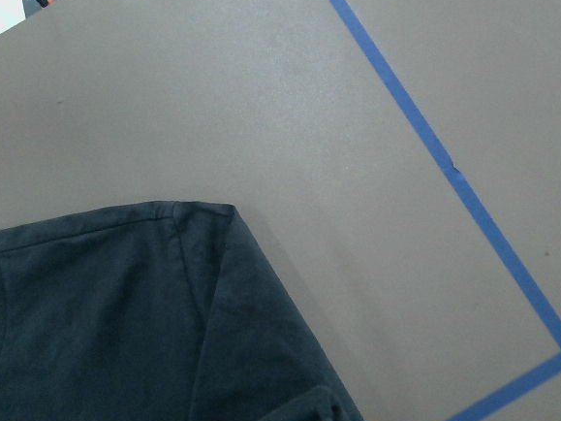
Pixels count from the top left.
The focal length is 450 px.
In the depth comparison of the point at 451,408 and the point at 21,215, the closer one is the point at 451,408.
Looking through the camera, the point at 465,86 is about 304 mm away.
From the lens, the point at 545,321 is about 271 mm away.
